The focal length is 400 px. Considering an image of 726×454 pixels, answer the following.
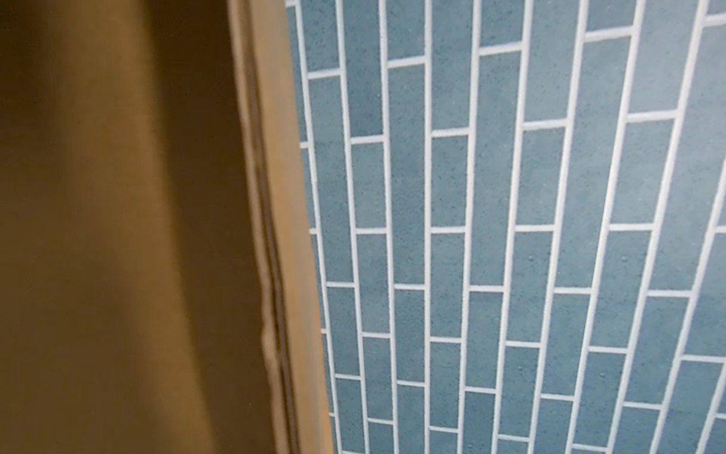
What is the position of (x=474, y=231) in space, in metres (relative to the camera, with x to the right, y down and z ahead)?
(0.114, 0.008, 0.445)

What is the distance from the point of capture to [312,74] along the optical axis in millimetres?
435

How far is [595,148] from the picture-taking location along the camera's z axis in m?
0.408

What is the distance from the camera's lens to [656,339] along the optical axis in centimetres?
44.3

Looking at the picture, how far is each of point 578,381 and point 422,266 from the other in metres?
0.211

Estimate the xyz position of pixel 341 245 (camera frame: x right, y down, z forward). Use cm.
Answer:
(-2.7, 2.4, 47.6)

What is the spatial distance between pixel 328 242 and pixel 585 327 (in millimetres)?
289

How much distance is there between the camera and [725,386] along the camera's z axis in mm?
444

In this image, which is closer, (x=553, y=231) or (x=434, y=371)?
(x=553, y=231)

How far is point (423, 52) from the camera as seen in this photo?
16.24 inches

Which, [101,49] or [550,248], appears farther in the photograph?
[550,248]

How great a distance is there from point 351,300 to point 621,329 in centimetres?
28.5

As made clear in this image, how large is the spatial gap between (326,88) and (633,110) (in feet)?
0.904

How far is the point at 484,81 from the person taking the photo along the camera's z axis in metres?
0.410

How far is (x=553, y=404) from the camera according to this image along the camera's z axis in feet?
1.581

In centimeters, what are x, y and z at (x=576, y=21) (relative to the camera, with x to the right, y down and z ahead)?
(17.5, -15.7, 38.8)

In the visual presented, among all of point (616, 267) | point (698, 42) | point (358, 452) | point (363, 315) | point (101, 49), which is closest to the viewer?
point (101, 49)

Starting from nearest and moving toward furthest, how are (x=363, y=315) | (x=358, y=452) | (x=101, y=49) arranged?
(x=101, y=49)
(x=363, y=315)
(x=358, y=452)

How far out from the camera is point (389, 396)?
519 mm

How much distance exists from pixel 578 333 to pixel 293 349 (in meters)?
0.466

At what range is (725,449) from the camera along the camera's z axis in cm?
46.2

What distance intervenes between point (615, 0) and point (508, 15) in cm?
7.9

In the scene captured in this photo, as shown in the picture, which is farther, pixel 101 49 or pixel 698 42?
pixel 698 42
